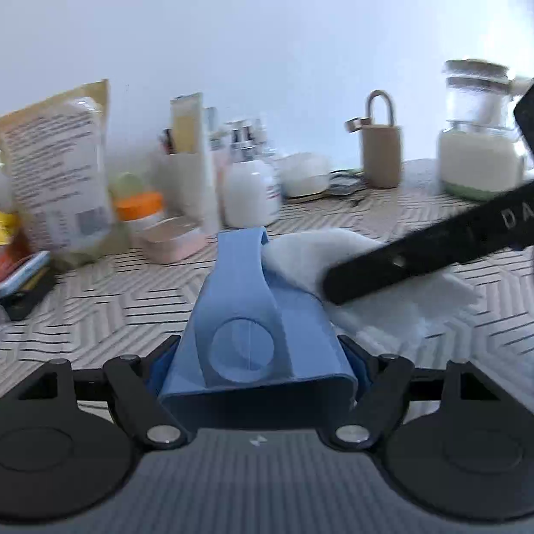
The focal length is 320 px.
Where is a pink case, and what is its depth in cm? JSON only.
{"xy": [171, 243], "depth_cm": 33.4}
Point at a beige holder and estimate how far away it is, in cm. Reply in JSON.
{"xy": [382, 151], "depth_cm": 46.5}
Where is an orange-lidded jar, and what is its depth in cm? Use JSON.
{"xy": [141, 211], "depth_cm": 37.6}
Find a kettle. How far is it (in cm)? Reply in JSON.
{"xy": [477, 151], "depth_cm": 36.2}
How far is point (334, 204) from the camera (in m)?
0.440
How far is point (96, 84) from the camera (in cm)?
30.2
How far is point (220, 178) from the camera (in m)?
0.391
